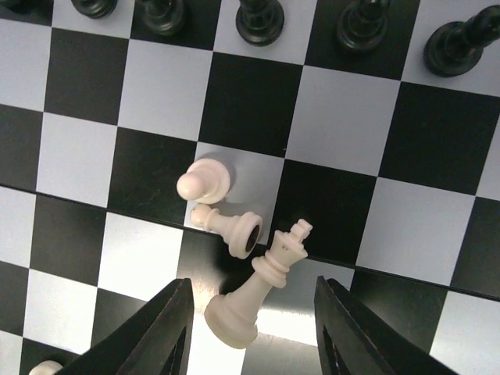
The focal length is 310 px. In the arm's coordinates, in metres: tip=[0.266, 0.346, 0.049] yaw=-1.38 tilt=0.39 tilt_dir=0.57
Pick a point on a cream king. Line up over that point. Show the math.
Cream king: at (254, 301)
Spot straight below the gripper: (256, 290)
Error right in the image ≈ -0.001 m
Error up in the image ≈ -0.003 m
Image right, in the arm's axes = (cos(yaw), sin(yaw)) = (cos(-1.38), sin(-1.38)) = (0.190, -0.982)
Image up, in the arm's axes = (-sin(yaw), cos(yaw)) = (0.982, 0.190)
Move = error right × image right + error up × image up = -0.001 × (0.190, -0.982) + (-0.003) × (0.982, 0.190) = (-0.003, 0.000) m
New position = tip + move = (0.266, 0.346) + (-0.003, 0.000) = (0.263, 0.346) m
Length of the move = √((-0.003)² + 0.000²) = 0.003 m
Lined up before the move (within 0.02 m)? 0.003 < 0.02, so yes
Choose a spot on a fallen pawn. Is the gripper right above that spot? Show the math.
Fallen pawn: at (230, 226)
Spot straight below the gripper: (256, 290)
Error right in the image ≈ -0.008 m
Error up in the image ≈ 0.022 m
Image right, in the arm's axes = (cos(yaw), sin(yaw)) = (cos(-1.38), sin(-1.38)) = (0.190, -0.982)
Image up, in the arm's axes = (-sin(yaw), cos(yaw)) = (0.982, 0.190)
Move = error right × image right + error up × image up = -0.008 × (0.190, -0.982) + 0.022 × (0.982, 0.190) = (0.020, 0.012) m
New position = tip + move = (0.266, 0.346) + (0.020, 0.012) = (0.286, 0.358) m
Length of the move = √(0.020² + 0.012²) = 0.023 m
Lined up (within 0.02 m)? 0.023 ≥ 0.02, so no
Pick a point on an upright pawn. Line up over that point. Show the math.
Upright pawn: at (202, 181)
Spot straight below the gripper: (256, 290)
Error right in the image ≈ -0.014 m
Error up in the image ≈ 0.036 m
Image right, in the arm's axes = (cos(yaw), sin(yaw)) = (cos(-1.38), sin(-1.38)) = (0.190, -0.982)
Image up, in the arm's axes = (-sin(yaw), cos(yaw)) = (0.982, 0.190)
Move = error right × image right + error up × image up = -0.014 × (0.190, -0.982) + 0.036 × (0.982, 0.190) = (0.033, 0.021) m
New position = tip + move = (0.266, 0.346) + (0.033, 0.021) = (0.299, 0.367) m
Length of the move = √(0.033² + 0.021²) = 0.039 m
Lined up before the move (within 0.02 m)? 0.039 ≥ 0.02, so no
